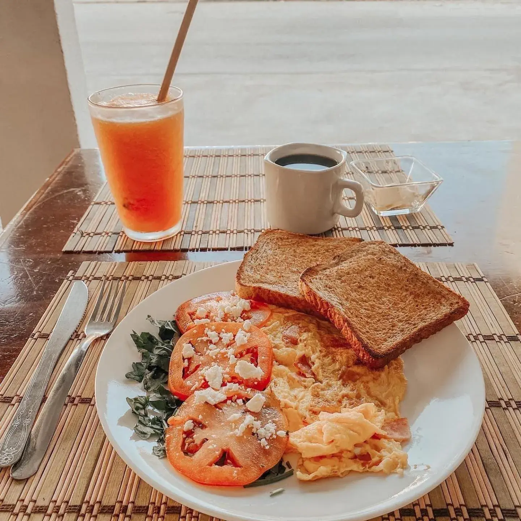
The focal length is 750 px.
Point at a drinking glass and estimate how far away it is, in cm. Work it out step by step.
Position in the image: (142, 157)
Edges: (129, 85), (157, 240)
Apparent size = √((157 − 129)² + (240 − 85)²) = 158 px
Actual size ≈ 14.0 cm
Depth = focal length × actual size / apparent size = 750 × 14.0 / 158 = 66.5 cm
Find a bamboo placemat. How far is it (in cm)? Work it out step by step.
Position in the image: (240, 209)
Edges: (84, 215), (427, 207)
Apparent size = √((427 − 84)² + (215 − 207)²) = 343 px
Actual size ≈ 33.9 cm
Depth = focal length × actual size / apparent size = 750 × 33.9 / 343 = 74.1 cm
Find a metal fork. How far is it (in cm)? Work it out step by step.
Position in the image: (66, 382)
Edges: (17, 479), (125, 282)
Apparent size = √((125 − 17)² + (479 − 282)²) = 225 px
Actual size ≈ 15.8 cm
Depth = focal length × actual size / apparent size = 750 × 15.8 / 225 = 52.7 cm
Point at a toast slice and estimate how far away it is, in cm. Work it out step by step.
Position in the image: (380, 300)
Edges: (300, 276), (461, 317)
Apparent size = √((461 − 300)² + (317 − 276)²) = 166 px
Actual size ≈ 13.1 cm
Depth = focal length × actual size / apparent size = 750 × 13.1 / 166 = 59.2 cm
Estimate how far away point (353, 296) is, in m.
0.60
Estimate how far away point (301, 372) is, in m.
0.53
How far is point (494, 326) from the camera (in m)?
0.59
